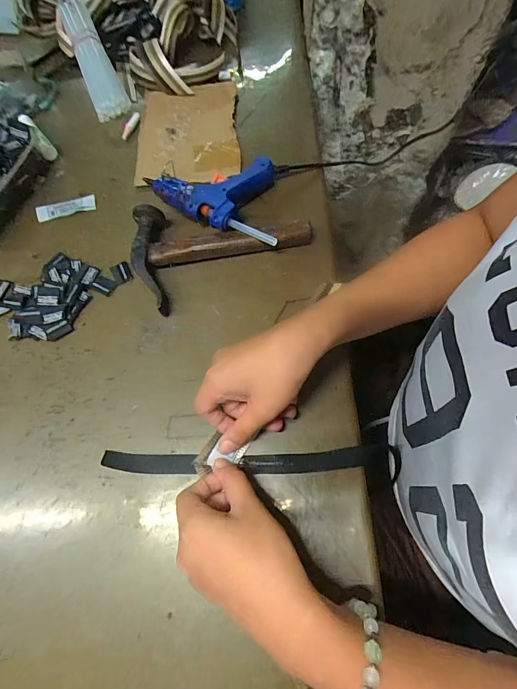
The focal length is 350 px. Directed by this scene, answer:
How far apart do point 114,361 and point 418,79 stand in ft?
1.611

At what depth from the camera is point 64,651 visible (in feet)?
0.837

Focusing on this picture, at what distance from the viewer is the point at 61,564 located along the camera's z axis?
0.279 metres

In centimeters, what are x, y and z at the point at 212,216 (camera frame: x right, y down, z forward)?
(-4.7, -13.2, 36.8)

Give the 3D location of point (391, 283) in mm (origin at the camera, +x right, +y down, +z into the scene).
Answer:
(107, -48, 277)

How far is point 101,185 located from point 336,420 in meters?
0.393

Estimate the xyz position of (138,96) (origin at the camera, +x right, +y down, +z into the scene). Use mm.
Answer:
(-167, -347, 510)

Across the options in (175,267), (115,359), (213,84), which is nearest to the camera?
(115,359)

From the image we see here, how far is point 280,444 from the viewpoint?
0.970ft

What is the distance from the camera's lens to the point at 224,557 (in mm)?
205

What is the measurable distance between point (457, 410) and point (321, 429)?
0.116 meters

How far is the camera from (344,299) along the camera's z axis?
0.264 m

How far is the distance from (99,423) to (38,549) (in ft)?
0.348

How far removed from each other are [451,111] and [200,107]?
0.337 metres

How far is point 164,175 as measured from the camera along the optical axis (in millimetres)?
397

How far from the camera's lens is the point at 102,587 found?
269 mm

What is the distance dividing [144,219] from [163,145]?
0.444ft

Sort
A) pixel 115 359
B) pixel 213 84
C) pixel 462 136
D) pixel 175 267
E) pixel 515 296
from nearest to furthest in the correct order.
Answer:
pixel 515 296 < pixel 115 359 < pixel 175 267 < pixel 213 84 < pixel 462 136

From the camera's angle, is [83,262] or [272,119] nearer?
[83,262]

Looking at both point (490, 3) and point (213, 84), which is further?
point (213, 84)

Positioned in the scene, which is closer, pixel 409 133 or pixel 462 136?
pixel 409 133

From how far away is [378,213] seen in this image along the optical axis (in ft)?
2.133

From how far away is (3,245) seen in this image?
41.7 cm
